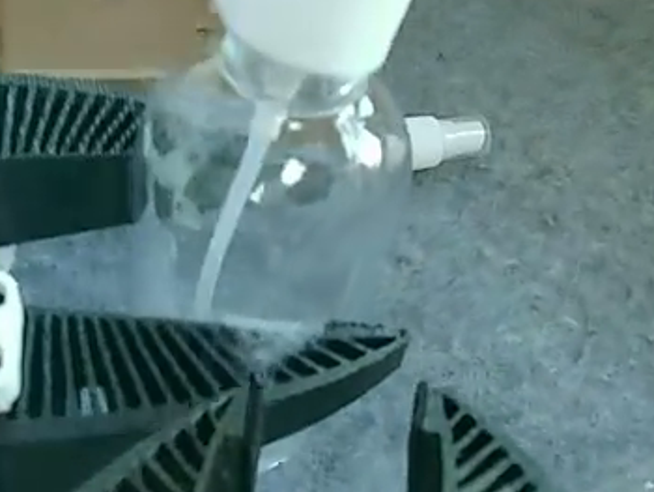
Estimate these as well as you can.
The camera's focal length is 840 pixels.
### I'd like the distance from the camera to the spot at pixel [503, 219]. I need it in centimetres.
around 36cm

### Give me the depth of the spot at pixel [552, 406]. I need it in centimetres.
around 31cm

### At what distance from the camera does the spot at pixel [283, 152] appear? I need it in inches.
around 5in

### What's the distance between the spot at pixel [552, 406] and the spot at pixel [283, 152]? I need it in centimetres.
around 21cm

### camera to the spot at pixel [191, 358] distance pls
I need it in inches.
around 5in

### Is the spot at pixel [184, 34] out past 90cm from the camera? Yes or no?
no

